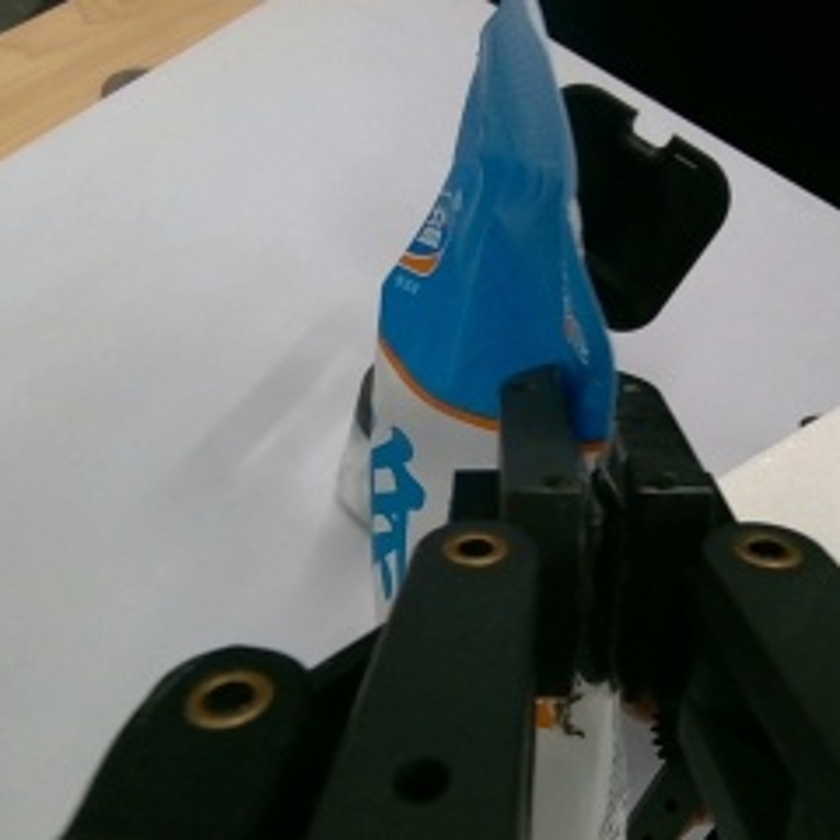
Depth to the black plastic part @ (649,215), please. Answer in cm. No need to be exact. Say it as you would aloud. Twenty-six centimetres
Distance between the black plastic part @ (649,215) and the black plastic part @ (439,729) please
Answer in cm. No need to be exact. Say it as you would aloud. Twenty-three centimetres
